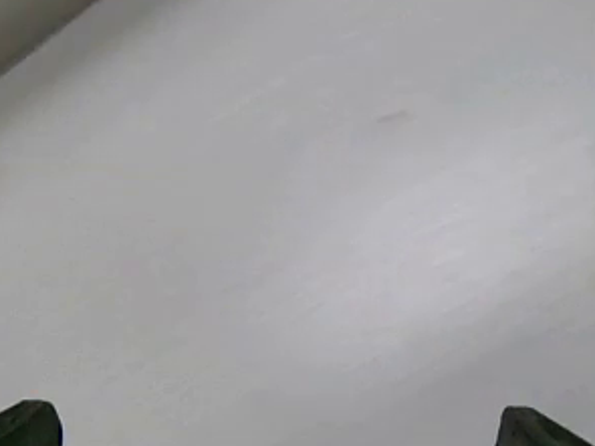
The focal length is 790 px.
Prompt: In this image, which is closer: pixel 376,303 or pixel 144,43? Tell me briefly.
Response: Should be pixel 376,303.

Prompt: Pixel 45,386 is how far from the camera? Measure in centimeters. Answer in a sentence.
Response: It's roughly 45.9 cm from the lens.

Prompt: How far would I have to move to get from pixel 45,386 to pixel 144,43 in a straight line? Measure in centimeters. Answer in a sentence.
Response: The distance is about 20.8 cm.

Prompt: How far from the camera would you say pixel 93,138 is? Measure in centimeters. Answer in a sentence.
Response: That's 47.5 cm.

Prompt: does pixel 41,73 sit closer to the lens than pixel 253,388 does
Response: No.

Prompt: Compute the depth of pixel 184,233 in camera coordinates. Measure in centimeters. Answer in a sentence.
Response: It's about 44.7 cm away.

